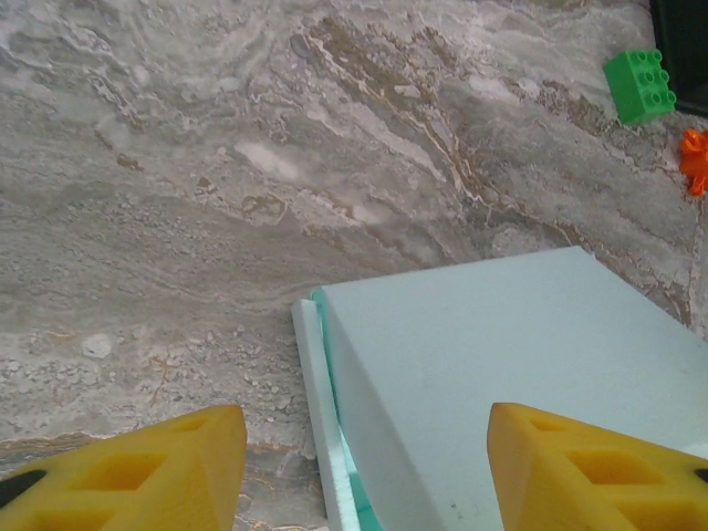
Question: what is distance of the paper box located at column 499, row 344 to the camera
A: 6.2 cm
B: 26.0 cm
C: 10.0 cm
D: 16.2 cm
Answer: D: 16.2 cm

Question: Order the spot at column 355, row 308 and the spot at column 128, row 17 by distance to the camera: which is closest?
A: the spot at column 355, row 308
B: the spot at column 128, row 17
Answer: A: the spot at column 355, row 308

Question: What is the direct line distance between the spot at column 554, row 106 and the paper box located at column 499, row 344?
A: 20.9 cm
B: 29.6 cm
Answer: A: 20.9 cm

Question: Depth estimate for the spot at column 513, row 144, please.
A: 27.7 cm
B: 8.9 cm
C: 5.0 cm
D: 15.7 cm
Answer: A: 27.7 cm

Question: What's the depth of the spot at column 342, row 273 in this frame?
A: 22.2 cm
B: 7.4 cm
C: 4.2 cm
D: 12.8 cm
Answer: A: 22.2 cm

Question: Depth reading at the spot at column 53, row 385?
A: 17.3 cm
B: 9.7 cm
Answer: A: 17.3 cm

